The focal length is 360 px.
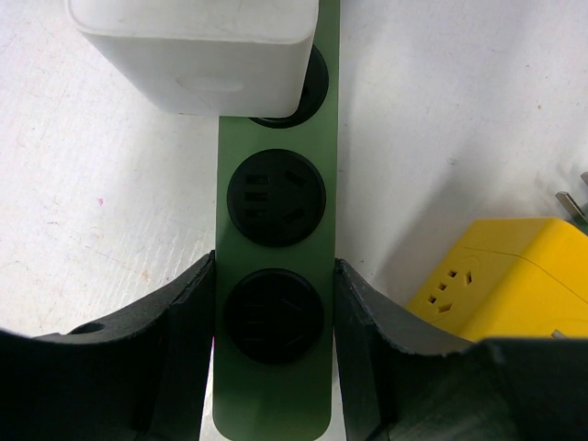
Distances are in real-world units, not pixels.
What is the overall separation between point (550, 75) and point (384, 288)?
0.12 metres

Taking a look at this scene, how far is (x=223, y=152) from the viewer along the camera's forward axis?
0.445 feet

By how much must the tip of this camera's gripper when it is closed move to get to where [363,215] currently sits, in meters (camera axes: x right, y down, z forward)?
(0.038, -0.021, 0.014)

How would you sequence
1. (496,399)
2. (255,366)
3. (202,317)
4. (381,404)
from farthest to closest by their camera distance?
(255,366) > (202,317) > (381,404) > (496,399)

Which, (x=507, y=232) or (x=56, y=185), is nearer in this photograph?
(x=507, y=232)

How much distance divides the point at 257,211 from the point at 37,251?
118 mm

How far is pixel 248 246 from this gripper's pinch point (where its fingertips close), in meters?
0.02

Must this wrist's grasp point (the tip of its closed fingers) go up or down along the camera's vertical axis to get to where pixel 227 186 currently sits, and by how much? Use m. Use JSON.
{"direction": "up", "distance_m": 0.032}

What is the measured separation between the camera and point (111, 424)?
0.201ft

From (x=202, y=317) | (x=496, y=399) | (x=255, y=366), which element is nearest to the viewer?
(x=496, y=399)

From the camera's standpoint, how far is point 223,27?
76 millimetres

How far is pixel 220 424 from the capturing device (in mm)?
135

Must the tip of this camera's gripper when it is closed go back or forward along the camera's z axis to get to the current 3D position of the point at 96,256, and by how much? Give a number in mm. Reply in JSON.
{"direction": "forward", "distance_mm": 21}

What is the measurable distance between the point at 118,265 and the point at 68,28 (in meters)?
0.12

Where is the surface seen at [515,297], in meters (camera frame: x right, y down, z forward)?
(0.065, 0.022, 0.103)

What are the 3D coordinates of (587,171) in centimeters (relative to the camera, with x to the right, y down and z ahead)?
(13.0, -2.3, 15.7)

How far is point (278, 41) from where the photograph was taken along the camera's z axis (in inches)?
3.03

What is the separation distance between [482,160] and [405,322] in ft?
0.36

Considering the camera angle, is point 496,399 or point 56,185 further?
point 56,185

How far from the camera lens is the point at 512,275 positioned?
105 millimetres

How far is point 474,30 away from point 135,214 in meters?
0.18

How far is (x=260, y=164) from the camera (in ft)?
0.44

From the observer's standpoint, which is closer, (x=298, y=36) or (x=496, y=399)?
(x=496, y=399)

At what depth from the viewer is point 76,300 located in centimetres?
17.0

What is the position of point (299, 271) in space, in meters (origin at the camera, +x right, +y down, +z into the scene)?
(0.002, 0.018, 0.136)

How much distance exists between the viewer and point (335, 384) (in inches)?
6.39

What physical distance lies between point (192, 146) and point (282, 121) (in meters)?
0.06
